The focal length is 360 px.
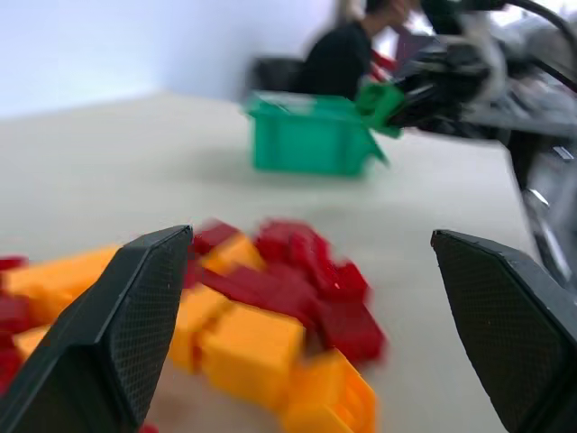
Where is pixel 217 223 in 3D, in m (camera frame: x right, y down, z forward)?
(-0.054, 0.004, 0.271)

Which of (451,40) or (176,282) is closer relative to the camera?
(176,282)

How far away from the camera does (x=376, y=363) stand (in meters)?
0.195

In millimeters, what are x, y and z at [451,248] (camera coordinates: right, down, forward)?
(43, 8, 94)

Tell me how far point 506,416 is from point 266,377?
0.106 m

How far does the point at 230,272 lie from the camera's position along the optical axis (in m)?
0.218

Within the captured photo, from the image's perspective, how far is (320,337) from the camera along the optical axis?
195mm

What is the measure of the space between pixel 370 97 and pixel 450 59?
2.97 inches

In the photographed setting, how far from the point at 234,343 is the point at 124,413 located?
0.101m

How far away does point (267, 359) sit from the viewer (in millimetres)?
155

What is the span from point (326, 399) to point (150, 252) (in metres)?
0.102

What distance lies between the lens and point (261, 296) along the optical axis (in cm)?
19.9

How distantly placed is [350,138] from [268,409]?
1.036 ft

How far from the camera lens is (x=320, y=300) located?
212 mm

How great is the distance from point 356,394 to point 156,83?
83.0 cm

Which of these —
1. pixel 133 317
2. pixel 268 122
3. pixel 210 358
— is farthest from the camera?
pixel 268 122

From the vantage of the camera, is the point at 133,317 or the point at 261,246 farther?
the point at 261,246

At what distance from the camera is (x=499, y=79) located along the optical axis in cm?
31.1

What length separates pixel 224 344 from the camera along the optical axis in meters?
0.161

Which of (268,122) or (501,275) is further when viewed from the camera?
(268,122)

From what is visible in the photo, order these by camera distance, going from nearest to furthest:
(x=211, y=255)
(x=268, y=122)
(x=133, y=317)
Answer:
(x=133, y=317), (x=211, y=255), (x=268, y=122)

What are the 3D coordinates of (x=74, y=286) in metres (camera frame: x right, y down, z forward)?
(-0.111, 0.036, 0.183)

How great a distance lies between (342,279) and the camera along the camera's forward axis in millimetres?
236
